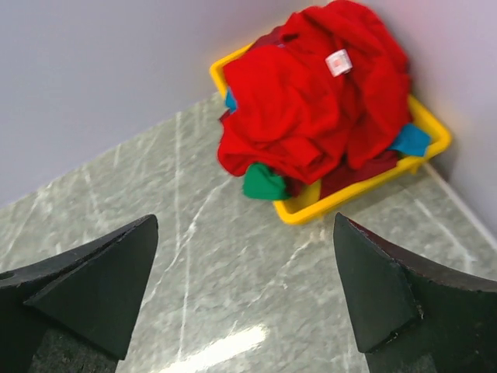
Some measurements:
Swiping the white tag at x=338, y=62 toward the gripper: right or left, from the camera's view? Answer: left
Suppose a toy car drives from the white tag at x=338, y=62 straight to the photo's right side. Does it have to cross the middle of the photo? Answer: no
